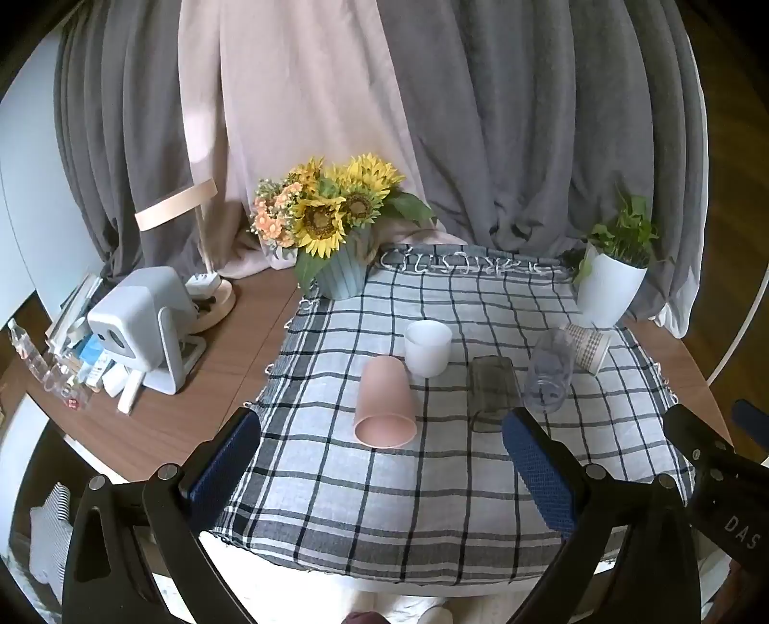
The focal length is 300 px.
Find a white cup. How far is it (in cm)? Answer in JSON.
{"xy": [428, 348], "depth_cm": 38.3}
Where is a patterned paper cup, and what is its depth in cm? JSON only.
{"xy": [589, 346], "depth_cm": 37.9}
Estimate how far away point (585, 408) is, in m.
0.352
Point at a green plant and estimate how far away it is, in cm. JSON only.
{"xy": [613, 273], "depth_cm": 40.4}
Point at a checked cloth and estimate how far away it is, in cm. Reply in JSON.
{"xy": [385, 490], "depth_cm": 30.1}
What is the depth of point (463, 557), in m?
0.231
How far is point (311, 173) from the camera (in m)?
0.429
